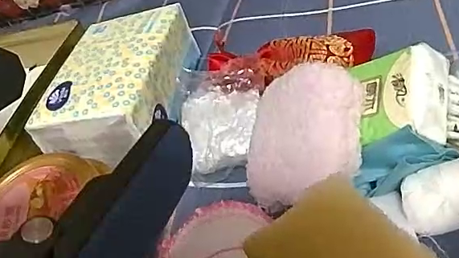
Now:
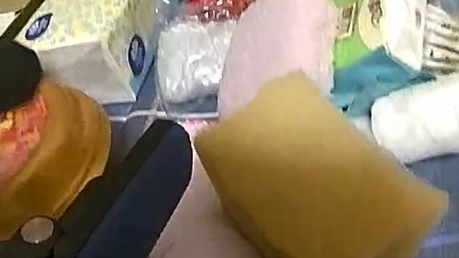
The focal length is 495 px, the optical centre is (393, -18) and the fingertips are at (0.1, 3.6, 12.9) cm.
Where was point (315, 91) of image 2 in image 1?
[351, 188]
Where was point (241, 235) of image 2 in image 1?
out of view
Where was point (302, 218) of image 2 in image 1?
out of view
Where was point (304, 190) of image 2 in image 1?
out of view
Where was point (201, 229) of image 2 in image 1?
out of view
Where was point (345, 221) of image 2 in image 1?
out of view
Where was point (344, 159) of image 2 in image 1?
out of view
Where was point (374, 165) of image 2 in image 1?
out of view
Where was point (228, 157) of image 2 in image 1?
[274, 254]
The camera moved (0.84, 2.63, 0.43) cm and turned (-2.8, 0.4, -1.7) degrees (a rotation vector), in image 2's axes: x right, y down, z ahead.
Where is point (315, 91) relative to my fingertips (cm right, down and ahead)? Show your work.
In image 1: (351, 188)
Lens distortion: too large to triangulate
Depth by eye ≈ 14.1 cm
Right of the camera = (x - centre x) × depth / focal length = (315 - 393) × 14.1 / 495 = -2.2 cm
Down from the camera = (y - centre y) × depth / focal length = (91 - (-18)) × 14.1 / 495 = 3.1 cm
Offset = (right, down, depth) - fingertips = (-2.2, 3.1, 14.1) - (0.1, 3.6, 12.9) = (-2.3, -0.5, 1.2) cm
Between the fingers? maybe
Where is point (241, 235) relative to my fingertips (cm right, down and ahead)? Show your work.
In image 1: out of view, so can't triangulate
Depth by eye ≈ 14.1 cm
Right of the camera ≈ -4.9 cm
Down from the camera ≈ 8.2 cm
Offset = (right, down, depth) - fingertips = (-4.9, 8.2, 14.1) - (0.1, 3.6, 12.9) = (-5.0, 4.6, 1.2) cm
Between the fingers? no
